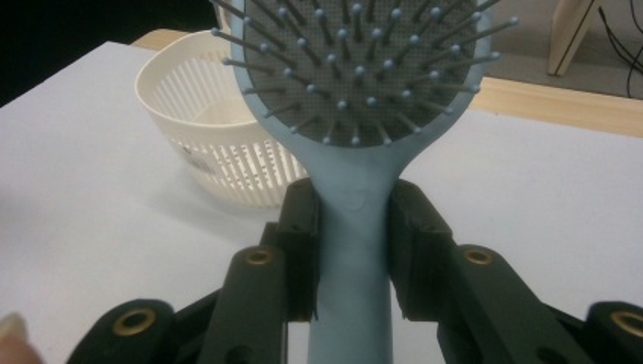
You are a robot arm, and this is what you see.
Prompt: Depth-wise, how much farther is the spot at pixel (93, 120) than the spot at pixel (257, 18) in centimetres? A rough figure will do.
Response: Approx. 33 cm

Prompt: Find the distance between the spot at pixel (619, 254) and the camera. (Unit: centimetres) A rough figure will do.
Response: Approx. 23 cm

Prompt: How far would I have to move to get from the spot at pixel (247, 184) to the spot at pixel (93, 120) in a straight line in centimetres? A rough figure will do.
Response: Approx. 28 cm

Prompt: Guess how far the spot at pixel (247, 184) is from the lens. (Unit: centimetres) A rough figure will do.
Response: Approx. 27 cm

Prompt: Find the depth of the spot at pixel (26, 81). (Unit: centimetres) A rough figure will do.
Response: Approx. 89 cm

